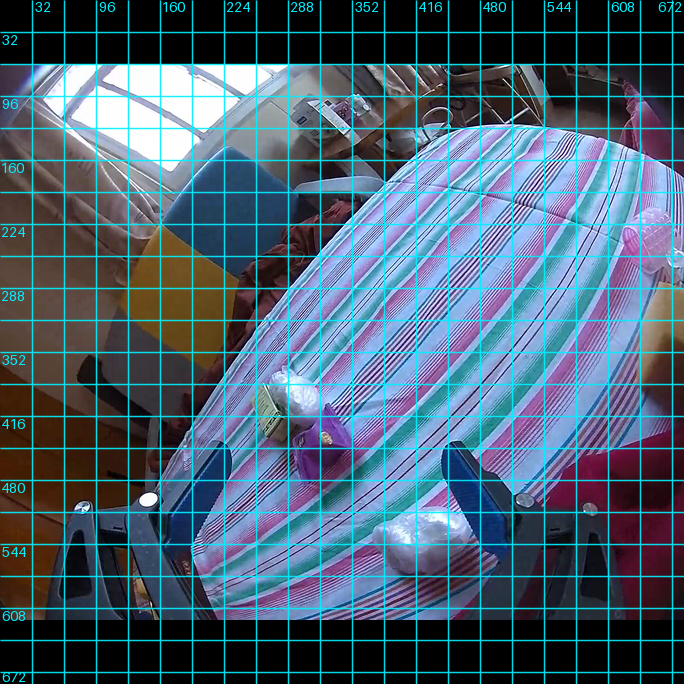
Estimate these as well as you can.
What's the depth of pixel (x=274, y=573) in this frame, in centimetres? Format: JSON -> {"result_cm": 20.8}
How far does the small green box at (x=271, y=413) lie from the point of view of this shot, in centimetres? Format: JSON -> {"result_cm": 29.4}
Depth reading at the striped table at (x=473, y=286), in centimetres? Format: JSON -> {"result_cm": 23.4}
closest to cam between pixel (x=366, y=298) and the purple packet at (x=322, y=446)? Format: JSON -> {"result": "purple packet at (x=322, y=446)"}
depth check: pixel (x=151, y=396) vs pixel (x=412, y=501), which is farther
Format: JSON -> {"result": "pixel (x=151, y=396)"}
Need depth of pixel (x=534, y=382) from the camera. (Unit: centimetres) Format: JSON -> {"result_cm": 15.8}
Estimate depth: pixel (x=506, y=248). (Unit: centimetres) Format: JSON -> {"result_cm": 22.5}
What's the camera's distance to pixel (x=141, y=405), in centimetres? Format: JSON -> {"result_cm": 98.9}
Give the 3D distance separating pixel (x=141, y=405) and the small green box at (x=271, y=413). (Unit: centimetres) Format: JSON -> {"result_cm": 112.8}
